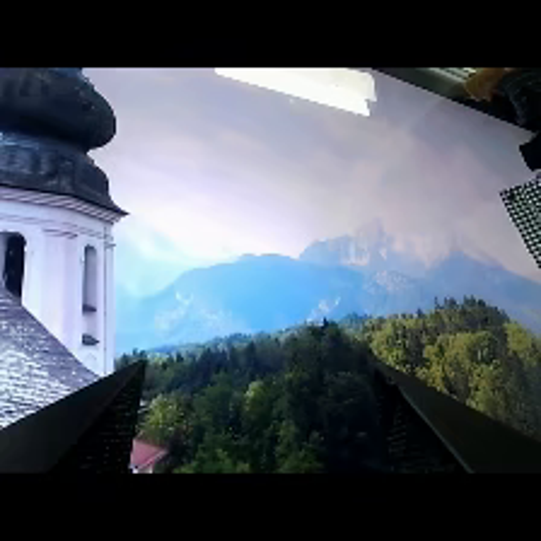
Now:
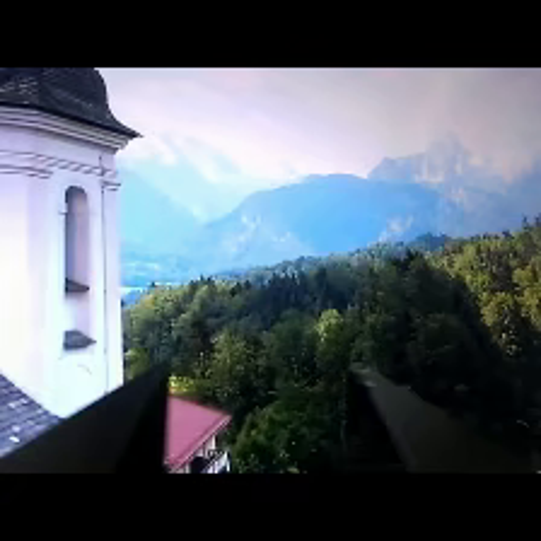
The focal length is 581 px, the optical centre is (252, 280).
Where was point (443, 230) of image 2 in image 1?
[366, 310]
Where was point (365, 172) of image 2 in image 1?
[297, 253]
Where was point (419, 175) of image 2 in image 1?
[346, 257]
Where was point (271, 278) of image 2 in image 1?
[203, 354]
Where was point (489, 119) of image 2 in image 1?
[411, 208]
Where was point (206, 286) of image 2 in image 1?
[138, 359]
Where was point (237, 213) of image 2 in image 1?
[172, 290]
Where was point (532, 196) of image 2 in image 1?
[449, 281]
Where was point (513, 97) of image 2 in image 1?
[432, 189]
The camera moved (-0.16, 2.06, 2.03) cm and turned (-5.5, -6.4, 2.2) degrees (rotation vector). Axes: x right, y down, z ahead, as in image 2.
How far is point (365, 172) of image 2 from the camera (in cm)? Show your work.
Match in image 1: (297, 253)
Lens distortion: small
Without the rotation = (297, 253) rotated by (5.5, 6.4, -2.2) degrees = (362, 193)
Parallax in y = 193 - 172 = 21 px
Pixels from centre = 193 - 280 = -87 px
Depth = (focal length * move down - pixels from centre * move ahead) / parallax = (581 * 2.06 - (-87) * 2.03) / 21 = (1196.86 - (-176.61)) / 21 = 1373.47 / 21 = 65.4 cm
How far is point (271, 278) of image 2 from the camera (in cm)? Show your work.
Match in image 1: (203, 354)
Lens distortion: small
Without the rotation = (203, 354) rotated by (5.5, 6.4, -2.2) degrees = (270, 298)
Parallax in y = 298 - 278 = 20 px
Pixels from centre = 298 - 280 = 18 px
Depth = (focal length * move down - pixels from centre * move ahead) / parallax = (581 * 2.06 - 18 * 2.03) / 20 = (1196.86 - 36.54) / 20 = 1160.32 / 20 = 58.0 cm
